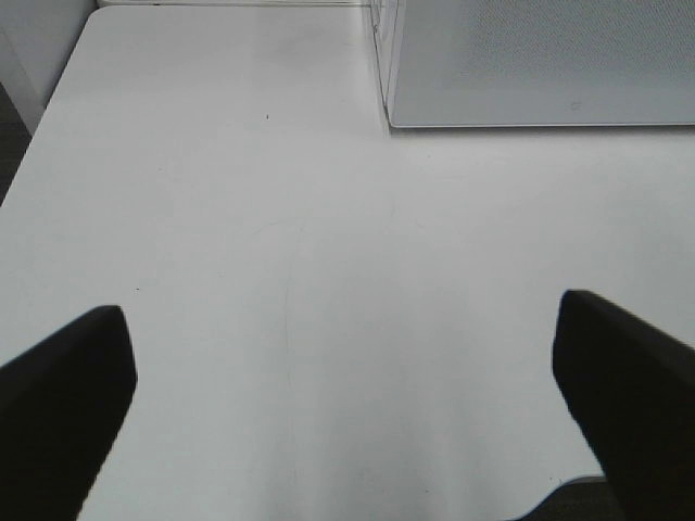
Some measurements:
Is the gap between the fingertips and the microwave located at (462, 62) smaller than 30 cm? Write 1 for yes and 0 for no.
0
